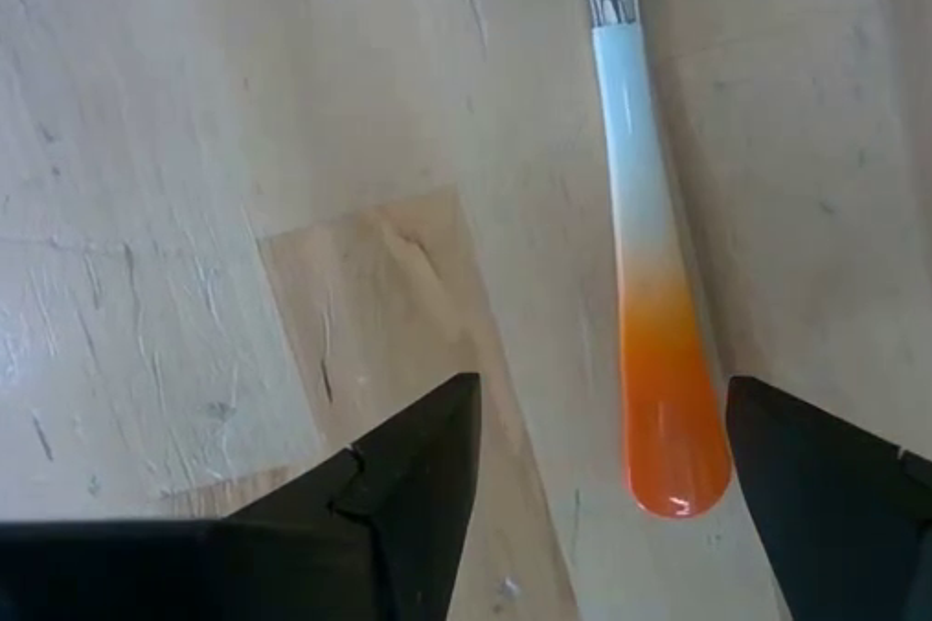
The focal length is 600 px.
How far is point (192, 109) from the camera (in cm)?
12.1
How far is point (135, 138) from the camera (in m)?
0.122
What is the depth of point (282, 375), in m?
0.129
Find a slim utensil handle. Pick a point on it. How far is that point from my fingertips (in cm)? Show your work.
Where the fingertips would meet: pixel (607, 399), depth: about 11.0 cm
Slim utensil handle: pixel (677, 445), depth: about 12.3 cm
Ahead = object depth - fingertip depth = 12.3 - 11.0 = 1.3 cm
Right of the fingertips: about 1.6 cm
Down from the fingertips: about 1.2 cm
Total distance = sqrt(ahead^2 + right^2 + down^2) = sqrt(1.3^2 + 1.6^2 + 1.2^2) = 2.4 cm
